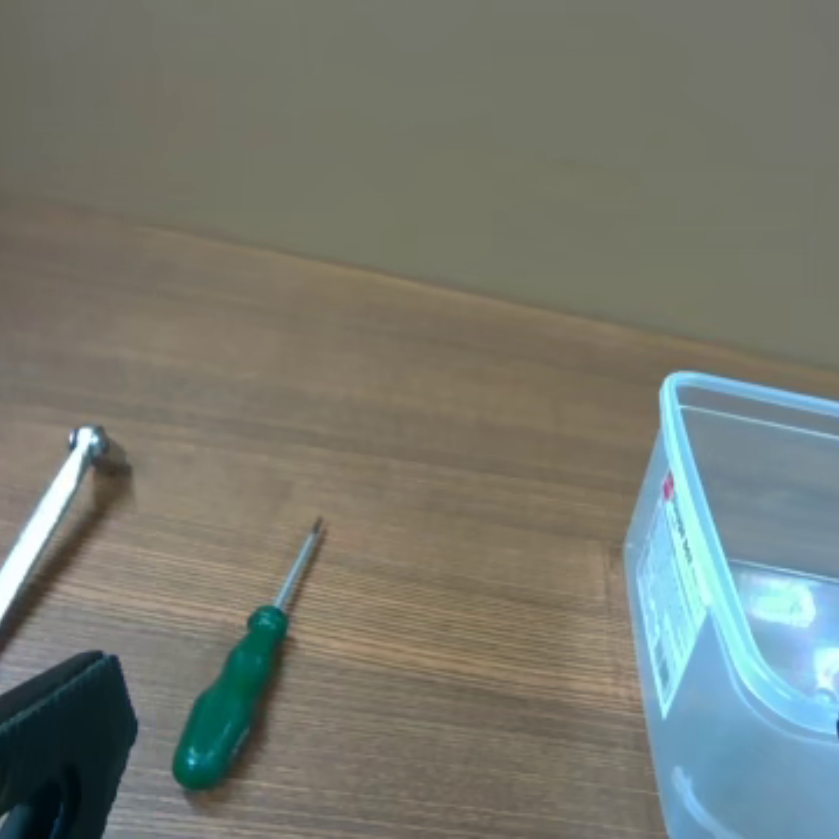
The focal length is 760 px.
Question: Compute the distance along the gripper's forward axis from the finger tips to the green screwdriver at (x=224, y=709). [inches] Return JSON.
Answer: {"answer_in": 4.4}

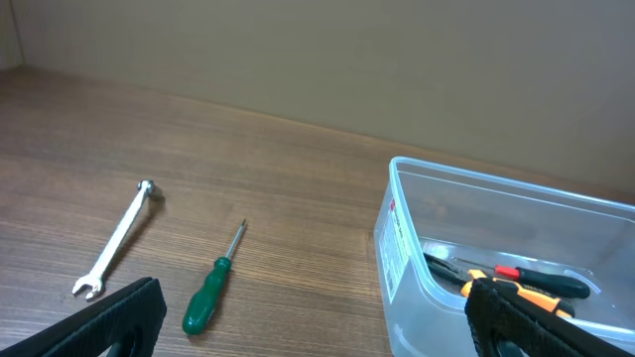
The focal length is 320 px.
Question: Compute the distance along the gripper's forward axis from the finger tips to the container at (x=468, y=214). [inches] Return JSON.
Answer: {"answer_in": 9.6}

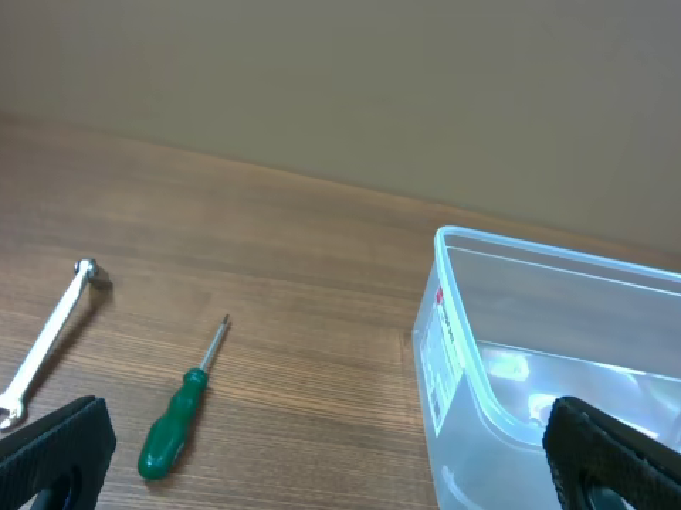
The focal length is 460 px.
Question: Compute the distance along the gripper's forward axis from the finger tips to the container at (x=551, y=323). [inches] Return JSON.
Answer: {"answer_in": 9.7}

